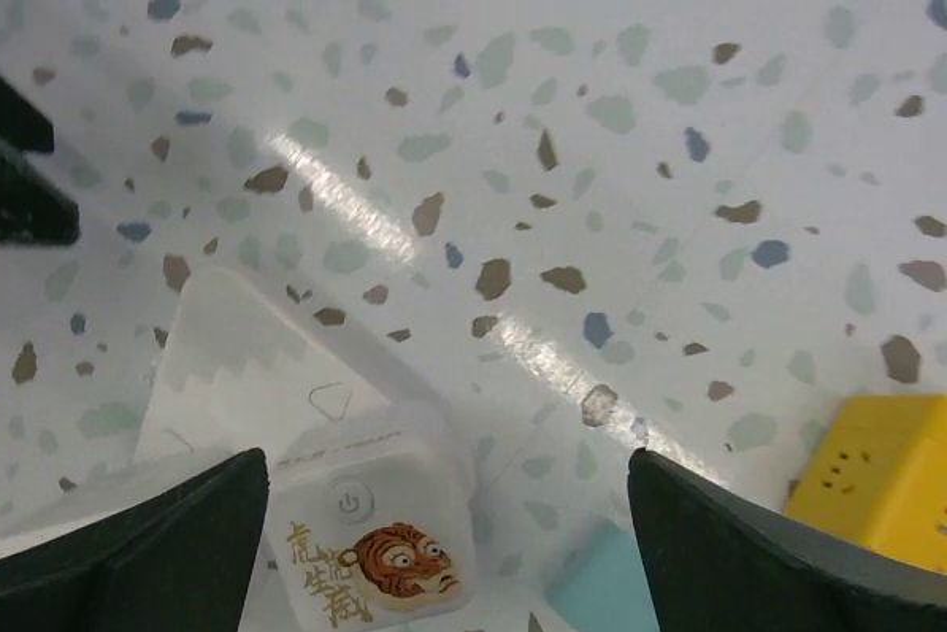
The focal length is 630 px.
If the white socket block @ column 233, row 366 were exchanged with the teal cube @ column 606, row 596, would the white socket block @ column 233, row 366 have to travel leftward in the camera's view?
=> no
If you cut out the teal cube @ column 606, row 596 and the white socket block @ column 233, row 366 and pasted them in a row reversing their left-to-right order, which would be leftmost, the teal cube @ column 606, row 596 or the white socket block @ column 233, row 366?
=> the teal cube
If you swept your eyes up from the bottom edge of the picture, which of the teal cube @ column 606, row 596 or the white socket block @ column 233, row 366 would you come to first?
=> the teal cube
